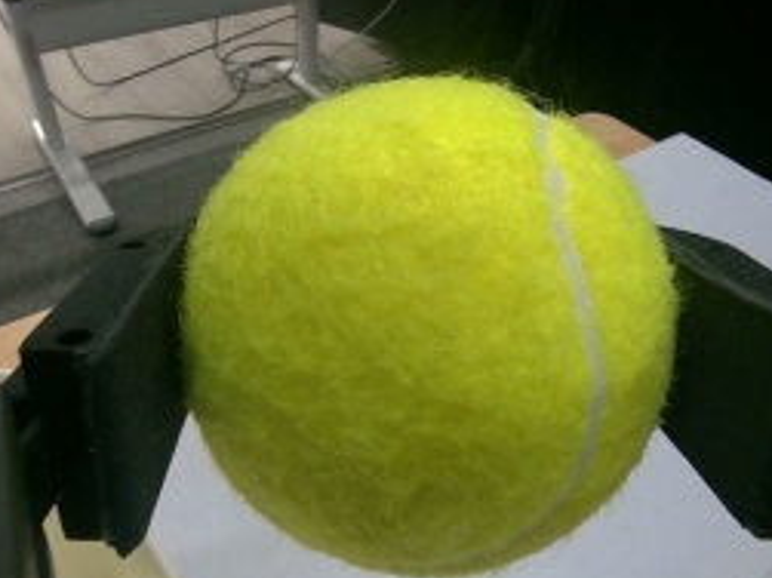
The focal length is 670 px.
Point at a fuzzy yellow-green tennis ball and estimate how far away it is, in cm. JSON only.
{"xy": [429, 302], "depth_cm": 7.7}
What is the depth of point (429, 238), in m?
0.08
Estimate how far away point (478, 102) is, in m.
0.09
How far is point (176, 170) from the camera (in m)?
1.74
